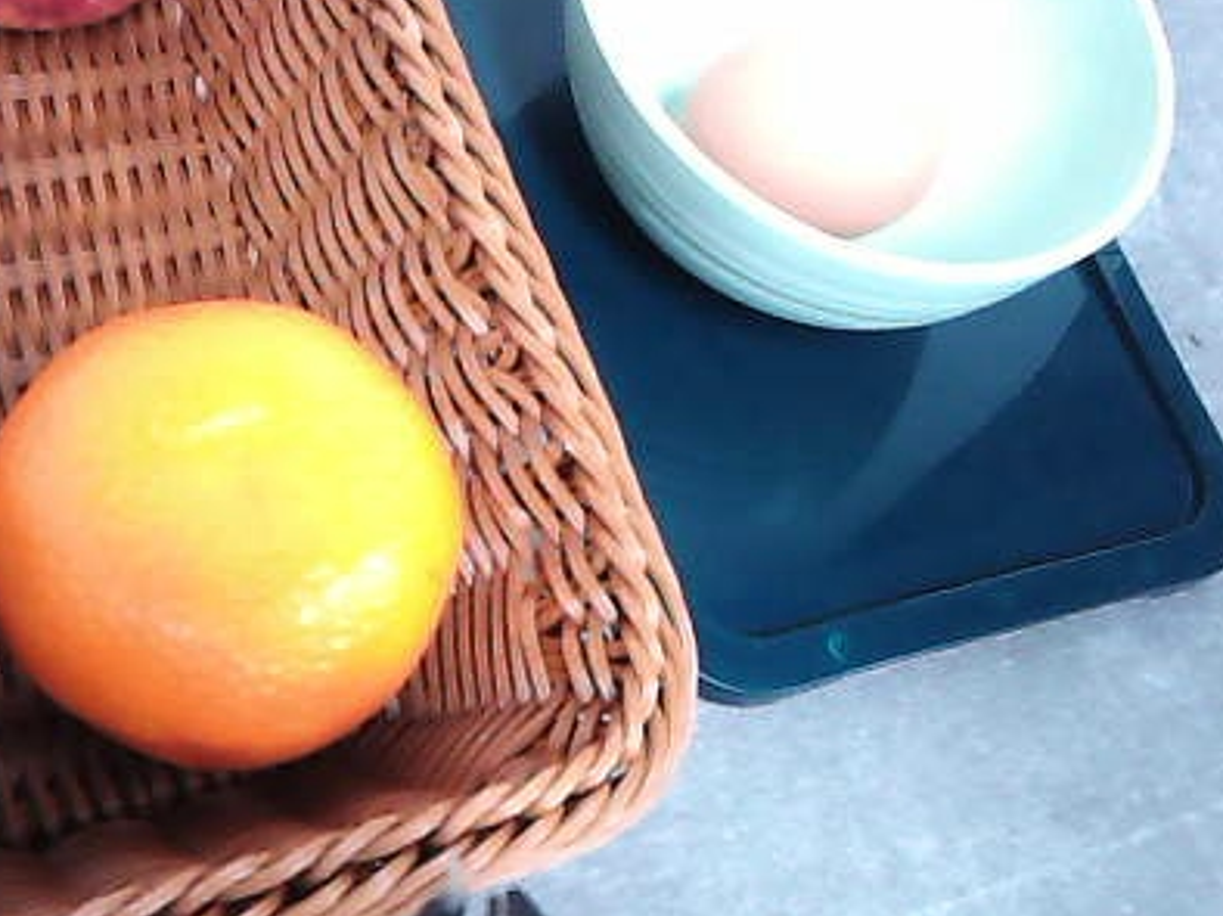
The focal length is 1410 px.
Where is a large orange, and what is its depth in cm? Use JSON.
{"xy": [225, 507], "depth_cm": 20.7}
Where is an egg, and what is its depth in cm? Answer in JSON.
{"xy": [817, 116], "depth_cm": 35.5}
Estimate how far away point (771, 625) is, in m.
0.305
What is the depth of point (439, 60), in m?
0.261
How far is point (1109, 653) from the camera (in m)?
0.329
